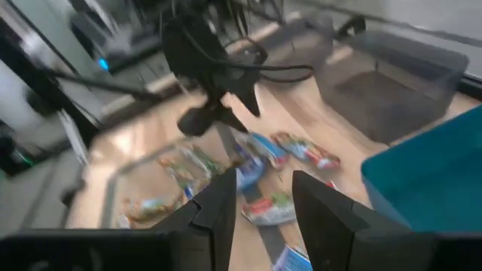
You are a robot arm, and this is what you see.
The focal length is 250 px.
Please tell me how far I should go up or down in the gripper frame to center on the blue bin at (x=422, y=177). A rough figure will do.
Down: 4 inches.
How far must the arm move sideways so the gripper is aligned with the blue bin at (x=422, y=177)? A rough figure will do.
Right: 8 inches.
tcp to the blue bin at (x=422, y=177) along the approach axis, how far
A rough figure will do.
7 inches.
